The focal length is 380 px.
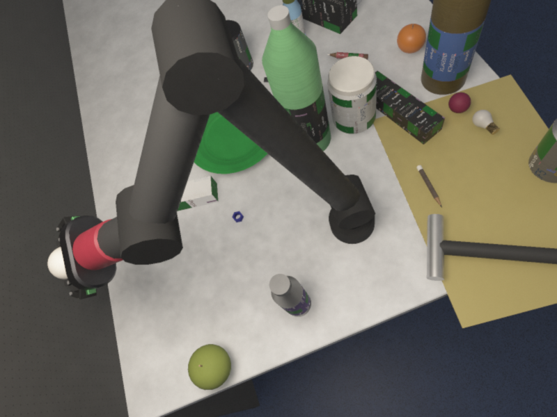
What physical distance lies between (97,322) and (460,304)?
2.052ft

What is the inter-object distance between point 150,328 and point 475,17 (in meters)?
0.78

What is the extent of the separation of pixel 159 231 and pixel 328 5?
711mm

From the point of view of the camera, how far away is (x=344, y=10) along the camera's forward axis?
34.27 inches

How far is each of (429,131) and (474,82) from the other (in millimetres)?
174

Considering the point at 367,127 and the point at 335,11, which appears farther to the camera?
the point at 335,11

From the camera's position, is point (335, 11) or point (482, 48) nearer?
point (335, 11)

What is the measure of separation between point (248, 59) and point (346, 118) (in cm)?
30.8

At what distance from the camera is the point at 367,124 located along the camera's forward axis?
30.07 inches

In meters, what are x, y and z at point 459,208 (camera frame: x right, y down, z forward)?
(0.321, -0.001, 0.680)

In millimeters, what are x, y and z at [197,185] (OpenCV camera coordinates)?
(-165, -47, 781)

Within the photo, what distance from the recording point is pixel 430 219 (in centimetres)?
66.1

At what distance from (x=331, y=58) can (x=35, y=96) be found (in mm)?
652

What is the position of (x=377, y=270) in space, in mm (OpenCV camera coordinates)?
(172, 108, 670)

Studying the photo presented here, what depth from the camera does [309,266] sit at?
0.70 metres

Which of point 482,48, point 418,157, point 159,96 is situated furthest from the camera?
point 482,48

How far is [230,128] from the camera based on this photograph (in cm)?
86.3

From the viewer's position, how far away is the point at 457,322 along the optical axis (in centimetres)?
136.1

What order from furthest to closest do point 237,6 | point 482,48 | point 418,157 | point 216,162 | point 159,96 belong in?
point 482,48
point 237,6
point 216,162
point 418,157
point 159,96

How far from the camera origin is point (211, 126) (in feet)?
2.88

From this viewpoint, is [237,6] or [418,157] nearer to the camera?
[418,157]

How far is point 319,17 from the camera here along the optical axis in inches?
35.86

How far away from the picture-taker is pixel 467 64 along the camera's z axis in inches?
28.30
